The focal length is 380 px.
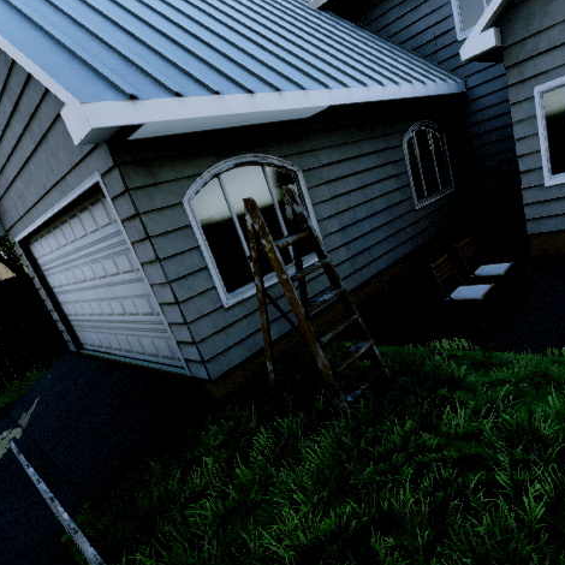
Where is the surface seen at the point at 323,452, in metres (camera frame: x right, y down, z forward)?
(0.37, 1.47, 3.19)

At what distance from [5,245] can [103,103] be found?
23.7ft

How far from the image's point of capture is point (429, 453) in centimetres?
283

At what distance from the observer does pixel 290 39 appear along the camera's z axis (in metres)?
6.82

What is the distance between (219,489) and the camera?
3265mm

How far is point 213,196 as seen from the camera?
15.9 ft

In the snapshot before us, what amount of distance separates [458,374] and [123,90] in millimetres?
4162

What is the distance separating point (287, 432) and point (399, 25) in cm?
967

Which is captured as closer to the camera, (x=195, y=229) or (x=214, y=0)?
(x=195, y=229)

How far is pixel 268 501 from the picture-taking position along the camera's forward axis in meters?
3.05

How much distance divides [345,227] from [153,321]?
3.28 meters

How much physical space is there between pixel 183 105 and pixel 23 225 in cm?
501

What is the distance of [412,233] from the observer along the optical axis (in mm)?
7740

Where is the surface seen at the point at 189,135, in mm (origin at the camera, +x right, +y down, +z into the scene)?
(-1022, -1647, 4658)

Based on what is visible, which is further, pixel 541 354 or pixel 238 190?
pixel 238 190

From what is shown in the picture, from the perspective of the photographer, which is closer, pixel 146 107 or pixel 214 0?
pixel 146 107

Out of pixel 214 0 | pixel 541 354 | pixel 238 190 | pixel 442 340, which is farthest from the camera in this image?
pixel 214 0

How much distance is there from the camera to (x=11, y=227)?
27.0 feet

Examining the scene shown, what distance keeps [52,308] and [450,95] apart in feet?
32.0

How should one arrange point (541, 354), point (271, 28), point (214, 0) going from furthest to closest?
point (214, 0), point (271, 28), point (541, 354)

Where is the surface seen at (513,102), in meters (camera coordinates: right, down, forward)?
(3.46, -2.66, 5.62)

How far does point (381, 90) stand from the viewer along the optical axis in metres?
6.42

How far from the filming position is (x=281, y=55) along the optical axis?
5.94 meters
